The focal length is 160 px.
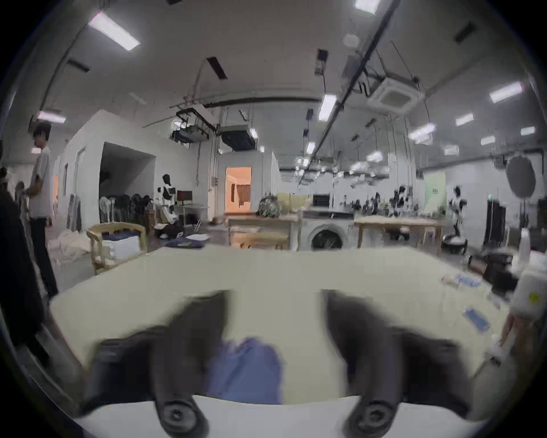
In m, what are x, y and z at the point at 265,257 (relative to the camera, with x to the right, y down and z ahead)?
(-0.049, 0.242, 1.006)

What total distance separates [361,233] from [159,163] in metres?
5.592

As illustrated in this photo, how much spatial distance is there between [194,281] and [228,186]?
262.80 inches

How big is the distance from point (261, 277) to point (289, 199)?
7468 mm

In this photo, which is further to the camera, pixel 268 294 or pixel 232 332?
pixel 268 294

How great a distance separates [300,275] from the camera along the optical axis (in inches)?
29.91

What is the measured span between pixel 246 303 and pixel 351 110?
7.874m

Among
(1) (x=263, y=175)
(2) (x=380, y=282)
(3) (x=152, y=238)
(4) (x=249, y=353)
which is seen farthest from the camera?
(1) (x=263, y=175)

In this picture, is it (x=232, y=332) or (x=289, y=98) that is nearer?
(x=232, y=332)

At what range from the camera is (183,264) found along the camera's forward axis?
0.769m

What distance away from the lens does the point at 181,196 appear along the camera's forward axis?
497.0cm

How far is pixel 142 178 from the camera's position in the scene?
3979mm

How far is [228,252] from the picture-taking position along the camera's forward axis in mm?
1065

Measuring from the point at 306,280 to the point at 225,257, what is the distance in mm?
528

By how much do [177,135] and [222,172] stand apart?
251.3 cm

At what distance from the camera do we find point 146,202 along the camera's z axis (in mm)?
3536

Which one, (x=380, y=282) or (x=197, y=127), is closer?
(x=380, y=282)

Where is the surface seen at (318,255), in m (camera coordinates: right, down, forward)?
(0.312, 0.245, 1.078)

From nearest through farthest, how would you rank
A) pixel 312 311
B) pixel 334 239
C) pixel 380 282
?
pixel 312 311 → pixel 380 282 → pixel 334 239

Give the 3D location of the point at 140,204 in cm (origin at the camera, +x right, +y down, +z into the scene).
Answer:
(-372.5, -43.4, 352.6)

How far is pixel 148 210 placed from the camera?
386.6 cm

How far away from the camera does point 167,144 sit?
14.402 ft

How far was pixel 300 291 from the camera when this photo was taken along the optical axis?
0.604m
